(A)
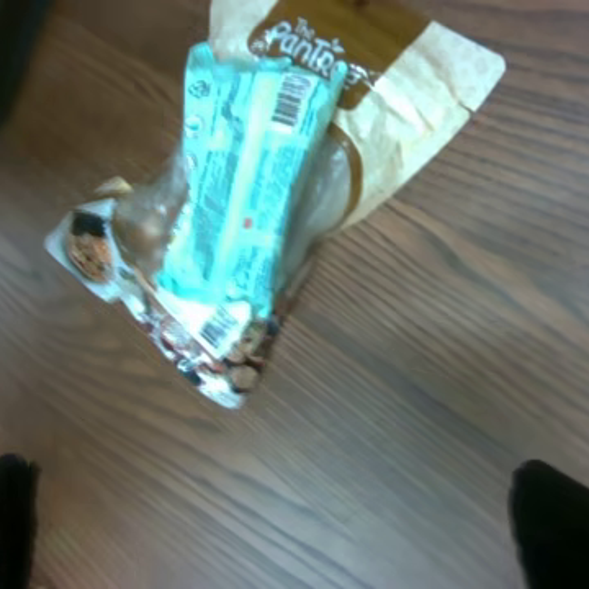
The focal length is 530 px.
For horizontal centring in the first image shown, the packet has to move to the left.
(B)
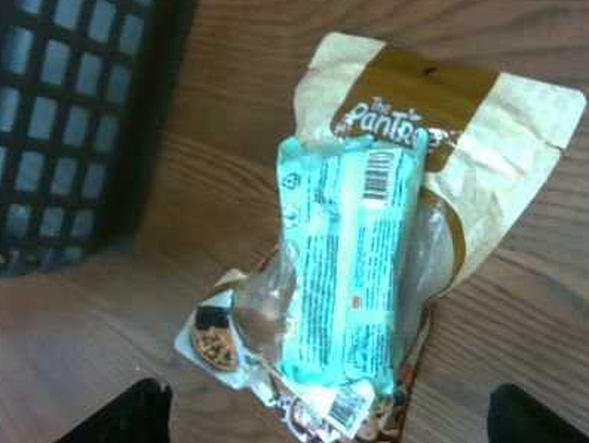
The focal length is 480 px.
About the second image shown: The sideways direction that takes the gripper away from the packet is left.
